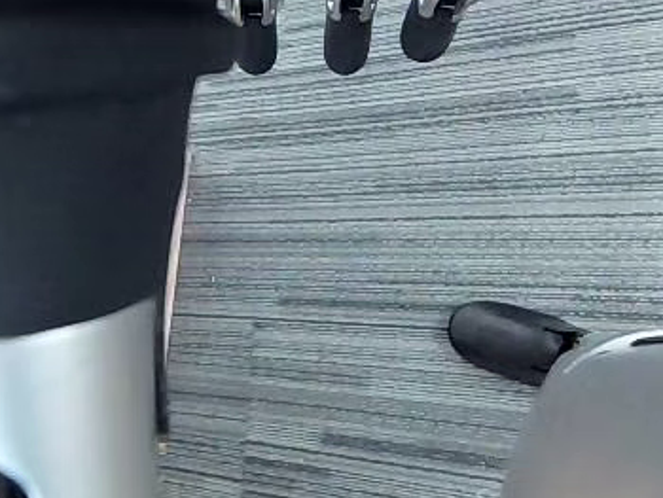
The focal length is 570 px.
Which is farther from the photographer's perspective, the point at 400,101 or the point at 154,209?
the point at 400,101

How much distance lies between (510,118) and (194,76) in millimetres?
611

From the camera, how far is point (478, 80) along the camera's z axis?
63.7 cm

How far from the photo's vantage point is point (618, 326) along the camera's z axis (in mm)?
564

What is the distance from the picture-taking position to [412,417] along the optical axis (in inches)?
23.88

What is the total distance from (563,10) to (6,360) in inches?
26.96

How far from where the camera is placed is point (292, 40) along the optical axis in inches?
28.45

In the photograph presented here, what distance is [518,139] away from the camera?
0.62m

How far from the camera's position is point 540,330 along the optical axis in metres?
0.56

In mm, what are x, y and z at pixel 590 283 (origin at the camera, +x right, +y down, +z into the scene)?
(239, 30, 576)

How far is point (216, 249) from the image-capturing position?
704 millimetres

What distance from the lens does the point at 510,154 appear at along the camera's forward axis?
0.62 m

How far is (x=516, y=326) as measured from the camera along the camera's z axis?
0.57 meters

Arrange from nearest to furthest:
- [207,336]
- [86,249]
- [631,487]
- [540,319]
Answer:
[86,249]
[631,487]
[540,319]
[207,336]

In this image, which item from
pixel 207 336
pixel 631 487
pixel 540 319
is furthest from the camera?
pixel 207 336

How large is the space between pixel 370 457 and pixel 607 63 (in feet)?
1.53

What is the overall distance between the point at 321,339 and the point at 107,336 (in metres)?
0.60

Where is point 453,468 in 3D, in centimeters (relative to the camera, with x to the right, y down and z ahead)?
(11.4, 20.9, 58.7)

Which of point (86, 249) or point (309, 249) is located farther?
point (309, 249)

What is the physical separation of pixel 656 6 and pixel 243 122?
18.13 inches

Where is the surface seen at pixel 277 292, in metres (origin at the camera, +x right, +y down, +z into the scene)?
(-0.065, 0.050, 0.671)

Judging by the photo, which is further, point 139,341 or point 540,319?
point 540,319

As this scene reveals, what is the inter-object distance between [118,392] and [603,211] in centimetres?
59.6
